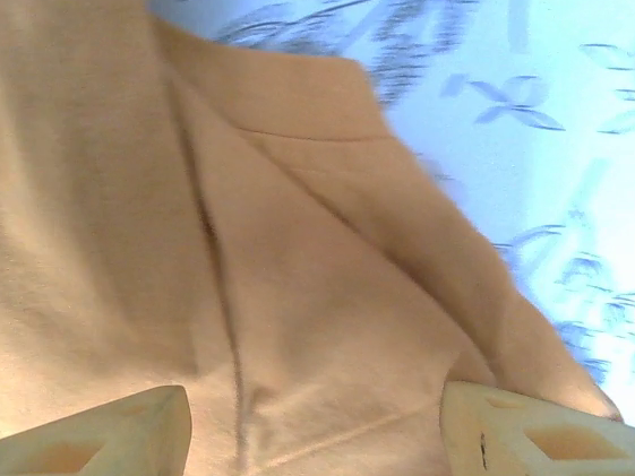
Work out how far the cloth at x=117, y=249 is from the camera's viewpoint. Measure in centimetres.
From the viewpoint of this photo, the cloth at x=117, y=249 is 10.4 cm away.
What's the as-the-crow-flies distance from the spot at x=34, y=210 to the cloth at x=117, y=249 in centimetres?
The distance from the spot at x=34, y=210 to the cloth at x=117, y=249 is 2.1 cm.
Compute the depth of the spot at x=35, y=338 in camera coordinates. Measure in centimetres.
The depth of the spot at x=35, y=338 is 11.0 cm.
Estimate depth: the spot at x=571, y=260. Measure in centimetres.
From the viewpoint of this photo, the spot at x=571, y=260 is 10.3 cm away.
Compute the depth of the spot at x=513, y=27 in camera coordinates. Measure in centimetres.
The spot at x=513, y=27 has a depth from the camera of 9.1 cm.
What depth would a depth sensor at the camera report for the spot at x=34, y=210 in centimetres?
The distance between the lens and the spot at x=34, y=210 is 10.2 cm.
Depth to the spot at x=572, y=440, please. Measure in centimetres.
The distance between the lens and the spot at x=572, y=440 is 7.3 cm.
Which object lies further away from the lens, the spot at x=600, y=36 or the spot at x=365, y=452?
Between the spot at x=600, y=36 and the spot at x=365, y=452, the one lying at greater depth is the spot at x=365, y=452.
